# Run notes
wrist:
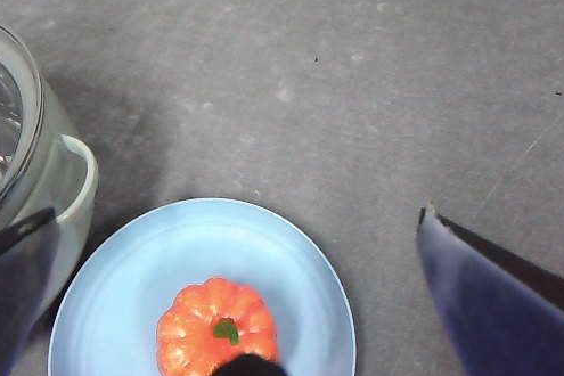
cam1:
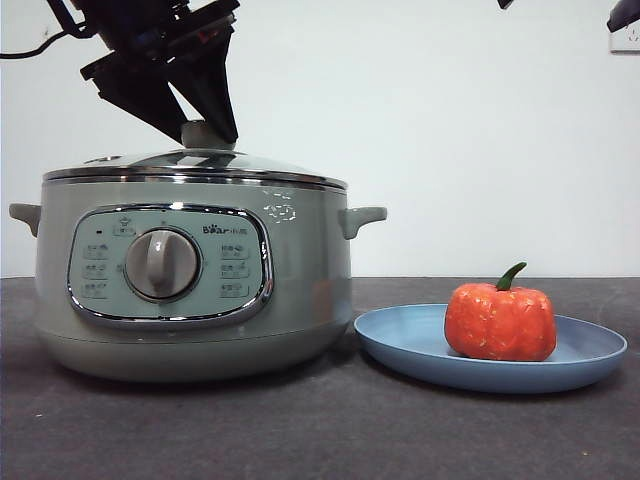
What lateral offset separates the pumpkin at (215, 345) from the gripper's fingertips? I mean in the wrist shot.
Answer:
Left 1.4 cm
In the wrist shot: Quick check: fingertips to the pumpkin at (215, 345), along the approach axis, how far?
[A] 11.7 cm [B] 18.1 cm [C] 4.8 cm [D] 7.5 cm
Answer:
A
